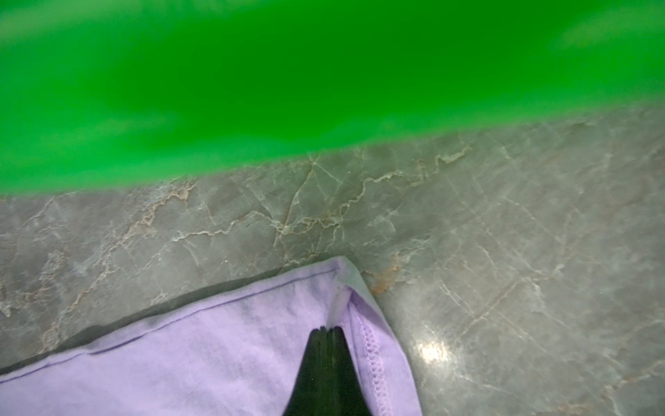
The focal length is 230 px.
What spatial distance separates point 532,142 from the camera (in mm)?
104

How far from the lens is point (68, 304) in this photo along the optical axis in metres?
0.128

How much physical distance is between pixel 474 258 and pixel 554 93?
0.245 ft

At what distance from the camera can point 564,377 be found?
0.111 m

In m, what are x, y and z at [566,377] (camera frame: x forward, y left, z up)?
(0.111, -0.115, -0.076)

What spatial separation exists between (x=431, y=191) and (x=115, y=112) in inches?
6.23

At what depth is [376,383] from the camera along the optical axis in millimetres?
117

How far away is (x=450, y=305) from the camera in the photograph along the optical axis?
0.112 meters

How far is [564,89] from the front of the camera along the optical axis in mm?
100

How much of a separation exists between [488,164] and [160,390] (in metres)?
0.200

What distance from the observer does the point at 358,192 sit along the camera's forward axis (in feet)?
0.366

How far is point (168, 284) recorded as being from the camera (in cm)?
12.3

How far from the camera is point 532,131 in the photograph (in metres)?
0.104

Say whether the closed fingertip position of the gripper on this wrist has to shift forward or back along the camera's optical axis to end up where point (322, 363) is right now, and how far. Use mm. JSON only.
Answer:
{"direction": "back", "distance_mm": 22}

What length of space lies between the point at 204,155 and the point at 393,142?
0.092m

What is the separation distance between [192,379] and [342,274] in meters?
0.097

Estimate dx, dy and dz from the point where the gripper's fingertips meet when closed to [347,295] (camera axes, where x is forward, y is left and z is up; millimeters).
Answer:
(19, -10, 11)

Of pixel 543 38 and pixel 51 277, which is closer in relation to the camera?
pixel 543 38

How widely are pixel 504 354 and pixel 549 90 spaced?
0.115m

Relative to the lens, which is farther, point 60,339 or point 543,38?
point 60,339

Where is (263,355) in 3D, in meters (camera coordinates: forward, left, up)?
(0.120, 0.032, -0.071)

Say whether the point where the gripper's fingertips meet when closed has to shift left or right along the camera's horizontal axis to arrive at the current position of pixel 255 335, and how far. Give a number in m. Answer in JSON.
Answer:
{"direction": "left", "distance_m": 0.037}

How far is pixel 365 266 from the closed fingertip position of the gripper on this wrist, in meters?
0.036

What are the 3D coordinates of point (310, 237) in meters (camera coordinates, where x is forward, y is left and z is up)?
(0.115, 0.007, -0.014)
